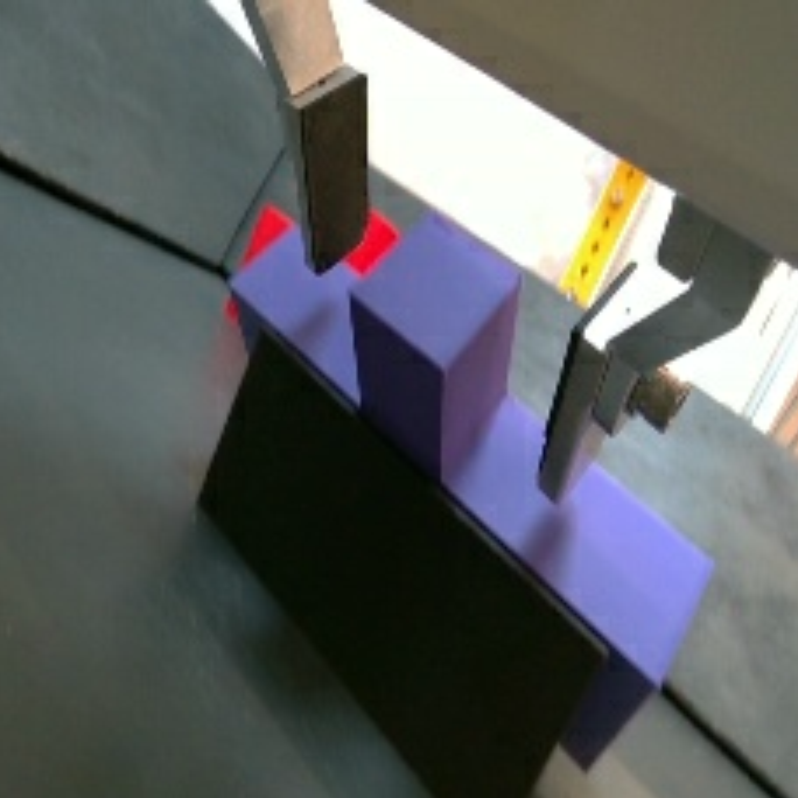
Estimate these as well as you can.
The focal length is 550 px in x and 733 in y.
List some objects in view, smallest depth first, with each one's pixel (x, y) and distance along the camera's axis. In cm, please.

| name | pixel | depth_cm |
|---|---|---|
| purple block | [435, 323] | 12.6 |
| purple block | [607, 558] | 13.5 |
| red block | [379, 236] | 36.1 |
| red block | [271, 222] | 38.4 |
| yellow perforated strip | [628, 183] | 51.6 |

